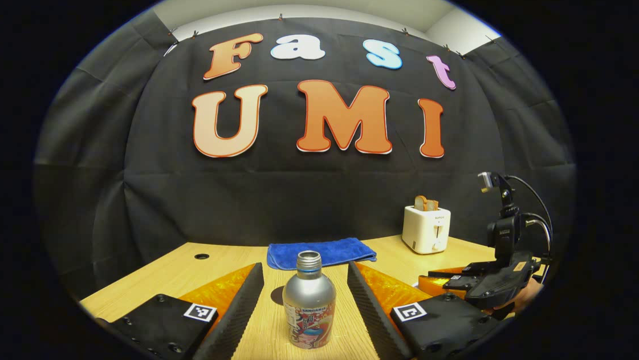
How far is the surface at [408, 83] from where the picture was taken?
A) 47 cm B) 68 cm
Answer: B
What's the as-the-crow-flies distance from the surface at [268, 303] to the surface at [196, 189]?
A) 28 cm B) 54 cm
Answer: B
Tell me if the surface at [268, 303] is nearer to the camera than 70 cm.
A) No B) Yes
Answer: B
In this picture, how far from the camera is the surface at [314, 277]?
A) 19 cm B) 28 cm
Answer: A
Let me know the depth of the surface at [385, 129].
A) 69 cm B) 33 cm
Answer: A
